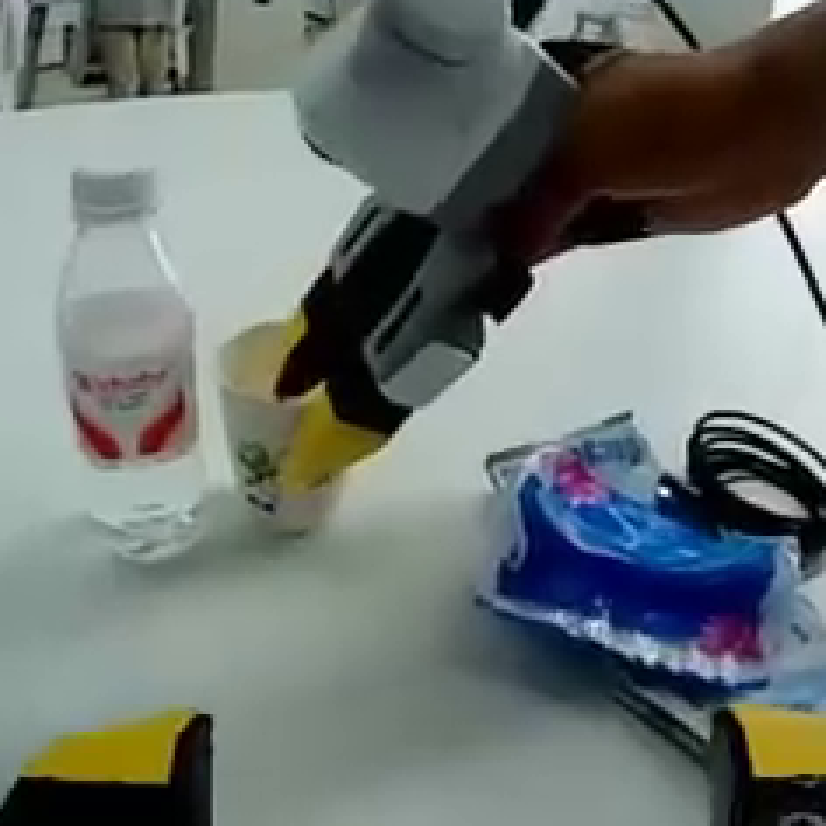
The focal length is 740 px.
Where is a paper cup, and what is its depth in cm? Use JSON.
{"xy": [257, 421], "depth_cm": 29.6}
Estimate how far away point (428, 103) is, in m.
0.198
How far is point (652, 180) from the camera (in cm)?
22.3
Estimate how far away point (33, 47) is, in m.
2.667
